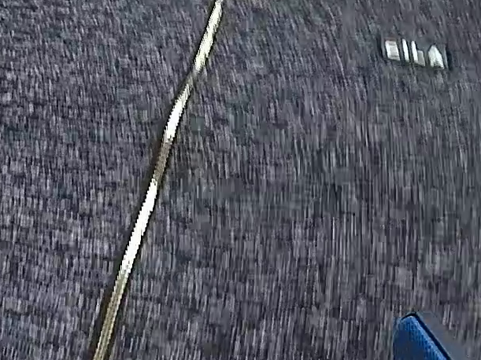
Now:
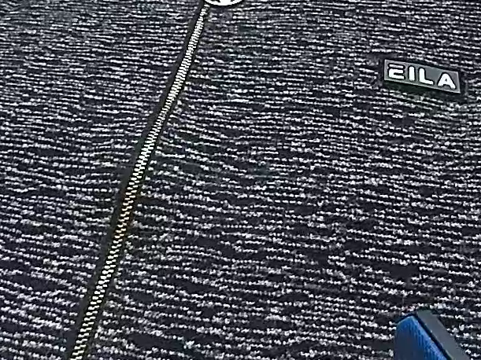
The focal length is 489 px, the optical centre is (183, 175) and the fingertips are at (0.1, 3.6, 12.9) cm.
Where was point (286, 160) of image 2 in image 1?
[300, 118]
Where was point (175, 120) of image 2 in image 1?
[202, 84]
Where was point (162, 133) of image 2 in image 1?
[192, 94]
